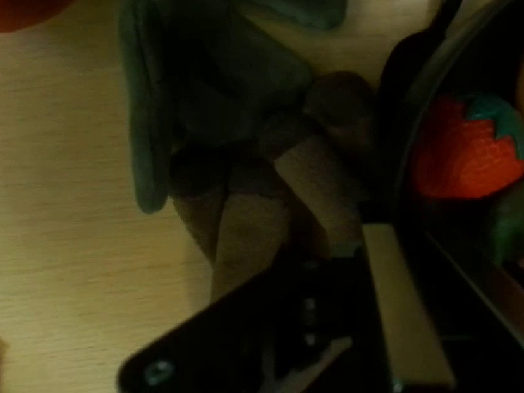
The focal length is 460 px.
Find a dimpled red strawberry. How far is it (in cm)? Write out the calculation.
Pixel: (473, 150)
Endpoints: (471, 95), (471, 198)
Apparent size = 198 - 95 = 103 px
Physical size: about 4.0 cm
Distance = focal length * physical size / apparent size = 460 * 4.0 / 103 = 17.9 cm
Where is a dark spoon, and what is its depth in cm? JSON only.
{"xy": [411, 52], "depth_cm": 20.9}
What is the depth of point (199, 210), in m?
0.215
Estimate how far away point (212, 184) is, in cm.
21.6
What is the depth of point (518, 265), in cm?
12.3
